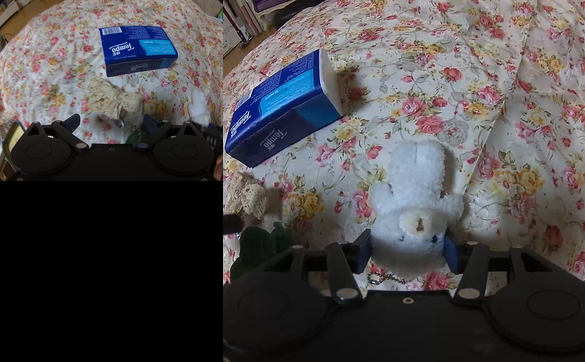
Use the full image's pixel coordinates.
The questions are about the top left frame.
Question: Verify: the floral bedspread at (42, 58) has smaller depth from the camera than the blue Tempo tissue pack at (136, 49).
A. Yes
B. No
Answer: B

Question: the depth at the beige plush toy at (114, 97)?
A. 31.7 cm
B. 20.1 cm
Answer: B

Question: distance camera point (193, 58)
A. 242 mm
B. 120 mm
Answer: A

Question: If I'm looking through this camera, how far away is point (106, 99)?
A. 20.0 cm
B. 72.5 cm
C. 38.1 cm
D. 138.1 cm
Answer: A

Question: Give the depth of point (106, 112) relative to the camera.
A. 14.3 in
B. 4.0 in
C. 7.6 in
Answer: C

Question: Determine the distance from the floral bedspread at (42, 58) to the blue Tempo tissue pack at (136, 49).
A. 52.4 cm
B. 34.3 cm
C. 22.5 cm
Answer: C

